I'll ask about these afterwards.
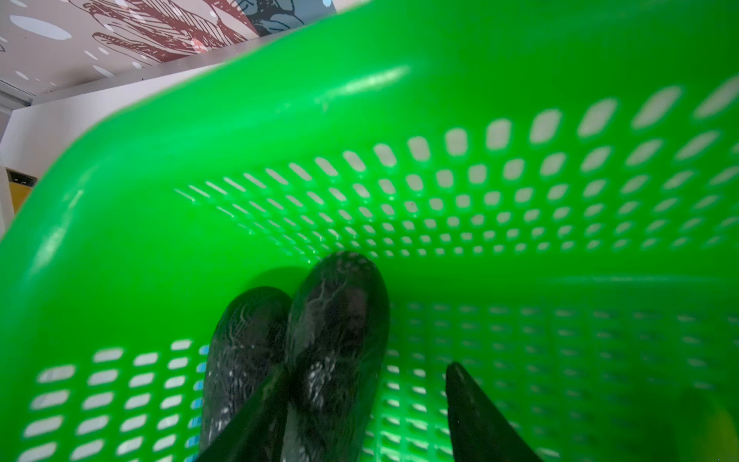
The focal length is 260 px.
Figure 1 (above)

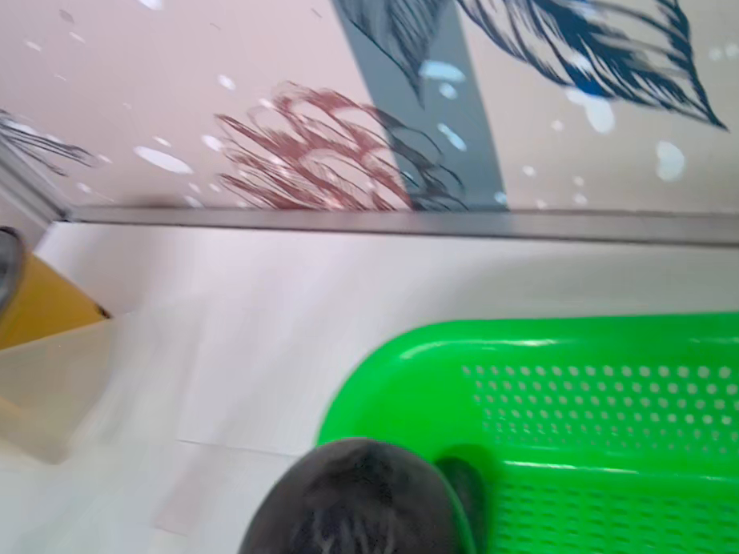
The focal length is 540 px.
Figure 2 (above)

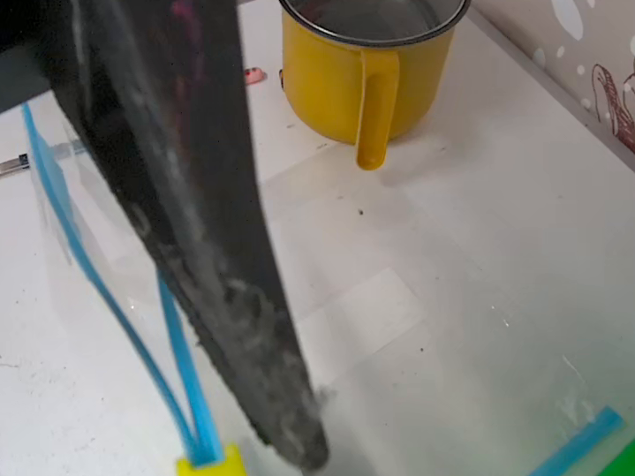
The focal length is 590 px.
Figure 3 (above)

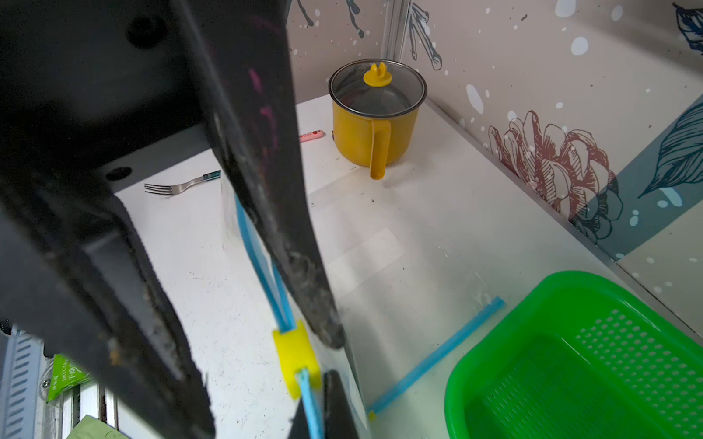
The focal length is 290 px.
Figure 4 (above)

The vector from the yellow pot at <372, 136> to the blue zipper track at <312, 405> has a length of 474 millimeters.
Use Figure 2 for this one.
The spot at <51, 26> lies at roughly 476 millimeters from the camera.
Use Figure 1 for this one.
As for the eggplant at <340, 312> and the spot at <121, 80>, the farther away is the spot at <121, 80>.
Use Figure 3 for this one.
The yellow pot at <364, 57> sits 488 millimeters from the camera.
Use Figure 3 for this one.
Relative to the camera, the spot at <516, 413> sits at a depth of 454 millimeters.
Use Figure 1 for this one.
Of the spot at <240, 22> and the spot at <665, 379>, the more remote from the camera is the spot at <240, 22>.
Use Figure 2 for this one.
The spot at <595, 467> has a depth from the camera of 292 millimeters.
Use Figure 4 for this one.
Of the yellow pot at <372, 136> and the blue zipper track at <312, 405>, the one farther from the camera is the yellow pot.
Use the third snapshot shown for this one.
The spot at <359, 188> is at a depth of 564 millimeters.
